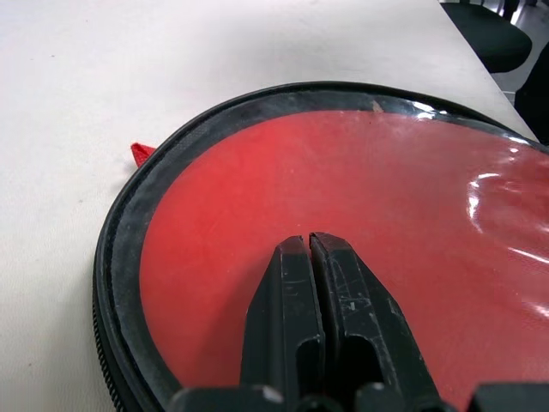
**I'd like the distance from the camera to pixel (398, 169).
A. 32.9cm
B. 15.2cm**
B

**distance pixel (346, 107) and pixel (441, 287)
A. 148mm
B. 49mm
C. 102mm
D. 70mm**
C

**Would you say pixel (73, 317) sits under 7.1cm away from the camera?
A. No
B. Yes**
A

